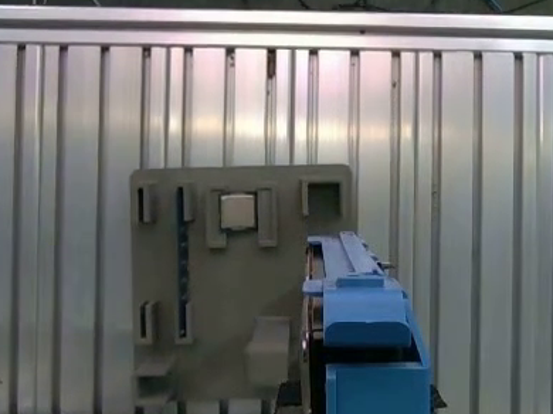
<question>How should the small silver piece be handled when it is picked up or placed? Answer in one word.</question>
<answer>Gently</answer>
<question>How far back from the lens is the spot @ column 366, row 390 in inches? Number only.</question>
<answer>4.4</answer>
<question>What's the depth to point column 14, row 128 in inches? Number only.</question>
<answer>21.7</answer>
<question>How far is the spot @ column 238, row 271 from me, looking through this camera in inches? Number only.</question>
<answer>21.0</answer>
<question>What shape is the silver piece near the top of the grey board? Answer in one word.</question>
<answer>Square</answer>
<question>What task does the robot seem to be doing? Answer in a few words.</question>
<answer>Assembling a mock circuit board</answer>
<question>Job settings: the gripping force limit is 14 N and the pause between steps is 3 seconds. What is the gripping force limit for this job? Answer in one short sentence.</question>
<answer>The gripping force limit is 14 N.</answer>
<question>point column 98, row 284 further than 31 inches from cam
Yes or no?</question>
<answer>no</answer>
